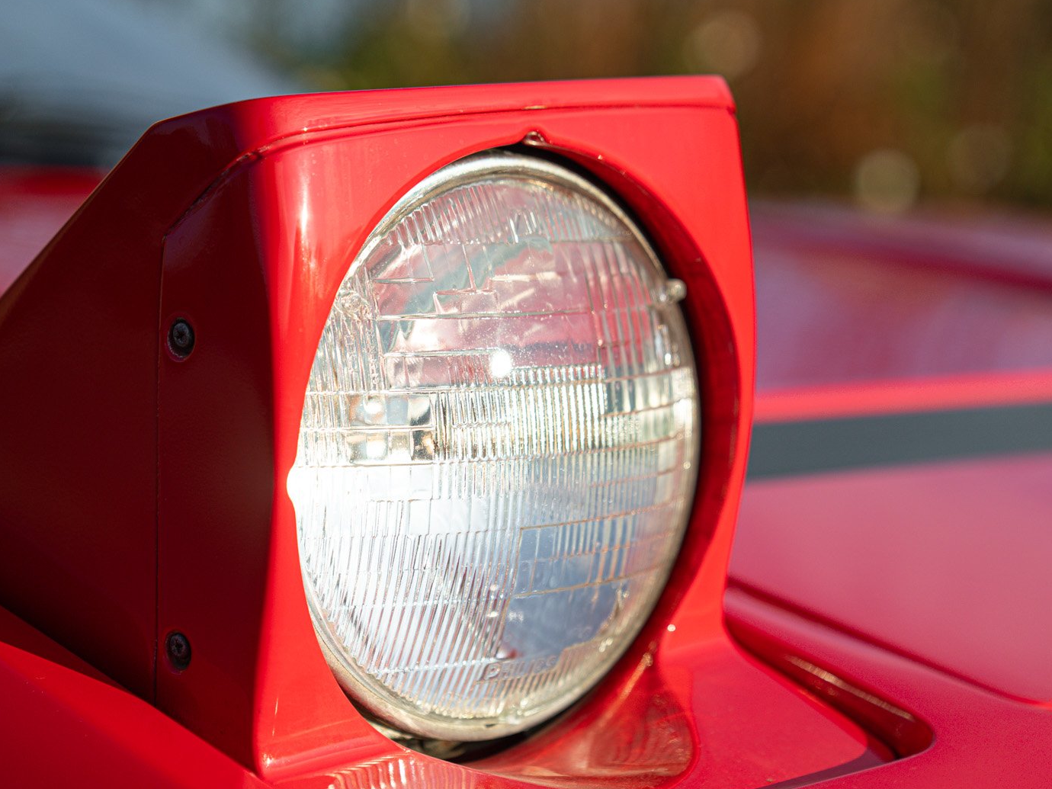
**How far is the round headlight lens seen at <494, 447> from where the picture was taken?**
61.1 centimetres

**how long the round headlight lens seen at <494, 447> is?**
17.3 centimetres

